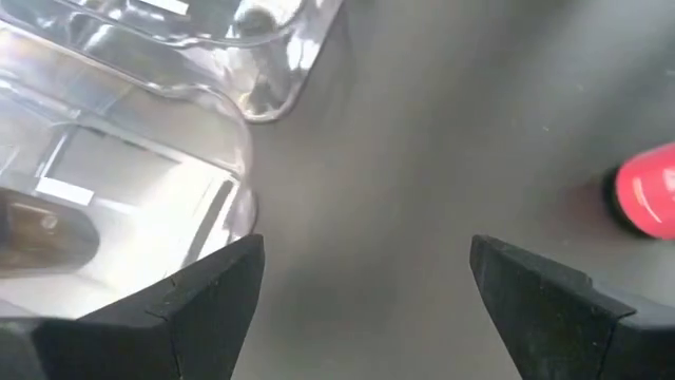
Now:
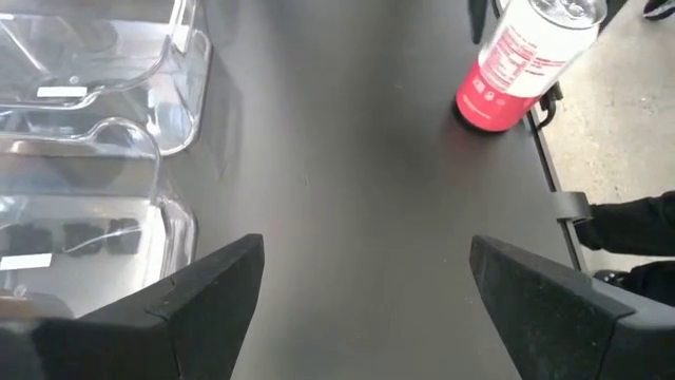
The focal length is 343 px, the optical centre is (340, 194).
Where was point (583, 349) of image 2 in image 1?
on the gripper
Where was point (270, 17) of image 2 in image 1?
out of view
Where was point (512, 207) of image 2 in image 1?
hidden
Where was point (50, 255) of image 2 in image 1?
[91, 194]
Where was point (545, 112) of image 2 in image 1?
out of view
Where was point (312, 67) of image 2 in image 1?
[451, 69]
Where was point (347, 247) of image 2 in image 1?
[417, 310]
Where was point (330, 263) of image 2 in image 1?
[391, 322]
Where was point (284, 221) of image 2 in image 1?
[356, 250]
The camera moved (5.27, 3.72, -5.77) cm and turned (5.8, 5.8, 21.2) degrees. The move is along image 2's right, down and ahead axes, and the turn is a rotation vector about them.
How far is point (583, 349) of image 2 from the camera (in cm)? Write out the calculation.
In image 1: it moves with the camera, so can't triangulate
Depth by eye: about 6.6 cm
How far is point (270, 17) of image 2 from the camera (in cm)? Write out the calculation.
In image 1: out of view, so can't triangulate
Depth by eye: about 36.5 cm
